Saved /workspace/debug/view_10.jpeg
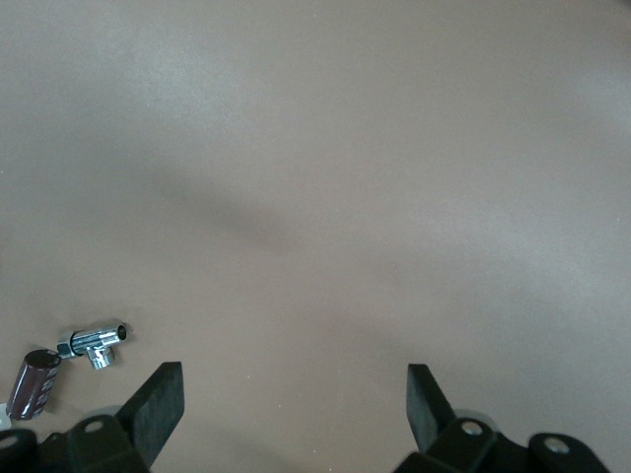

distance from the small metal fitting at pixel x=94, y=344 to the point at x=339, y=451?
about 25.8 centimetres

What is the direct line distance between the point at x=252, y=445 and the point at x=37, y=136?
about 35.6 centimetres

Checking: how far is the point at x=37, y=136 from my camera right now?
about 34.2 centimetres

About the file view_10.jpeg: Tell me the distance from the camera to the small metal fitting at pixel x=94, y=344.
about 35.3 centimetres

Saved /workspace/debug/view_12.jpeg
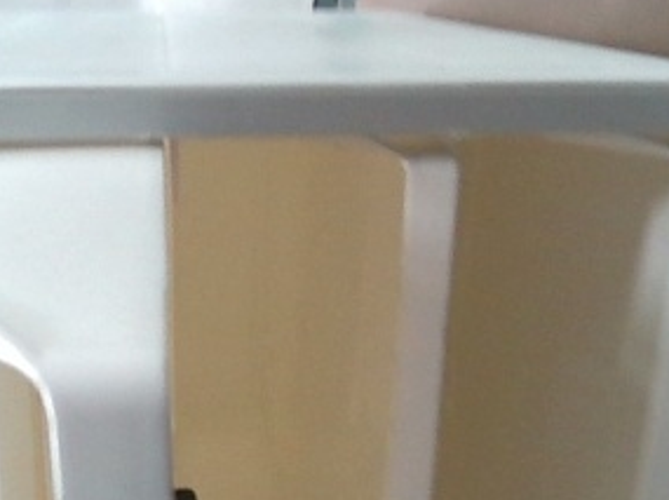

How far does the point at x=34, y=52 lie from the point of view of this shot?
about 24.4 centimetres

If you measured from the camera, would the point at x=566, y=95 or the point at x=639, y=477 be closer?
the point at x=566, y=95

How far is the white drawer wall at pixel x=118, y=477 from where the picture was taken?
about 10.0 centimetres

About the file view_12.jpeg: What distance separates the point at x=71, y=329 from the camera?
about 10.4 centimetres

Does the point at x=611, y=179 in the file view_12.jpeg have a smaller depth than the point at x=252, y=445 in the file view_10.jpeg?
yes

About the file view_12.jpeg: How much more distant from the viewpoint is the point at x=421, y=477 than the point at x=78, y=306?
about 12.7 centimetres

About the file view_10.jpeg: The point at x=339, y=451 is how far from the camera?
about 37.8 centimetres

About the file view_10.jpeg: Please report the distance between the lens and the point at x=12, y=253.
about 36.1 centimetres

